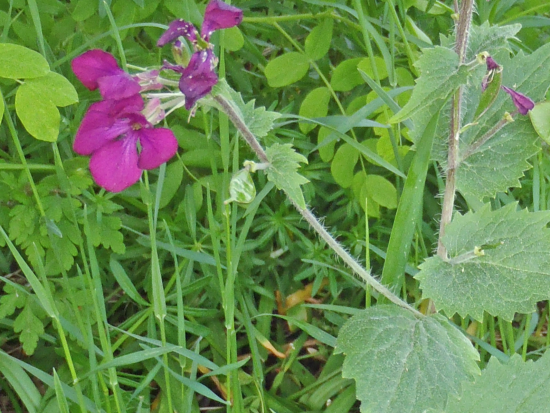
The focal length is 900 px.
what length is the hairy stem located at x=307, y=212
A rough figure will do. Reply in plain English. Taking its longest dimension, the hairy stem located at x=307, y=212 measures about 0.09m.
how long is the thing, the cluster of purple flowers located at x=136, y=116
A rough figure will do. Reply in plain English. The longest side of the cluster of purple flowers located at x=136, y=116 is approximately 0.06m.
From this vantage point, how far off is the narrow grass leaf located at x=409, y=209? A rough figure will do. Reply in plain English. Along the camera's viewing axis, the narrow grass leaf located at x=409, y=209 is 0.30m out.
